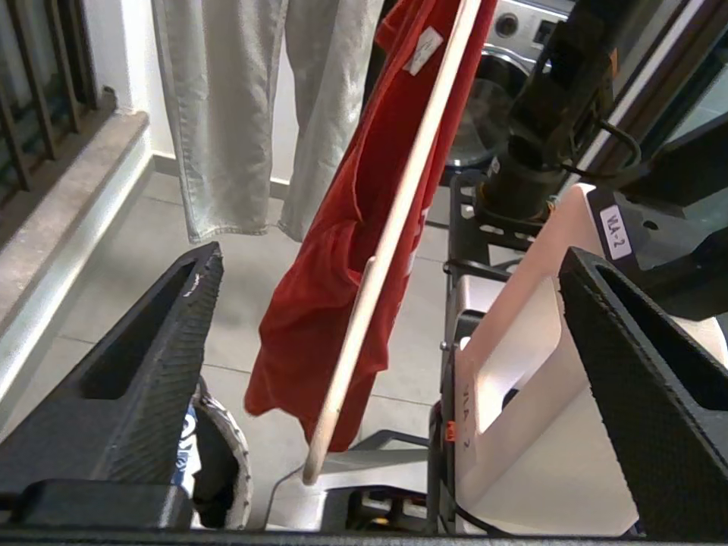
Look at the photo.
Input: For this image, determine the depth of the washing machine at [514, 45]. Give it in centimeters. Leave out the unit.
Output: 144.4
Input: The surface at [646, 97] farther than the surface at [62, 112] by, in centimeters? Leave out the unit.
Output: 23.3
Input: From the camera, how far is the surface at [666, 230], in centimeters? Leave out the unit.
Output: 27.3
Input: Estimate depth: the surface at [373, 515]. Give it in centimeters. Leave out the unit.
Output: 101.1
Input: How far do you reckon the washing machine at [514, 45] is from the surface at [666, 230], in centimeters? Leave out the unit.
Output: 135.7
Input: In three-dimensional space, how far apart are the surface at [62, 112] and the surface at [39, 58], in centimeters? Leave out the unit.
Output: 16.3
Input: Identify whichever of the surface at [482, 522] and the surface at [39, 58] lies farther from the camera.
Output: surface at [39, 58]
